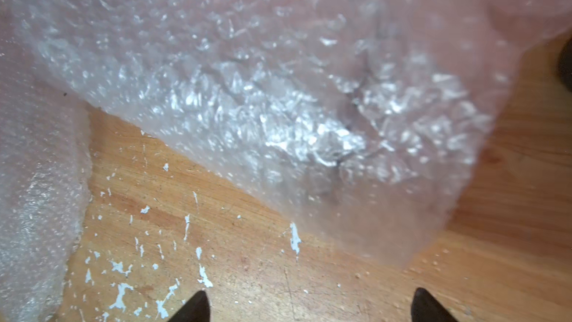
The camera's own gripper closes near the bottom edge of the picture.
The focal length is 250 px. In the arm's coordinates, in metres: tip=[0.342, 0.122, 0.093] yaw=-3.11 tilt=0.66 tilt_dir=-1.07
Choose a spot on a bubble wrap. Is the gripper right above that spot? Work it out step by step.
Bubble wrap: pixel (43, 201)
Spot straight below the gripper: (352, 255)
Error right in the picture ≈ -0.360 m
Error up in the picture ≈ 0.028 m
Picture right, in the arm's axes = (cos(yaw), sin(yaw)) = (cos(-3.11), sin(-3.11)) = (-1.000, -0.032)
Picture up, in the arm's axes = (-sin(yaw), cos(yaw)) = (0.032, -1.000)
Move = error right × picture right + error up × picture up = -0.360 × (-1.000, -0.032) + 0.028 × (0.032, -1.000) = (0.361, -0.016) m
Target = tip + move = (0.342, 0.122) + (0.361, -0.016) = (0.703, 0.106) m
Length of the move = √(0.361² + (-0.016)²) = 0.361 m
Lined up (within 0.02 m)? 0.361 ≥ 0.02, so no
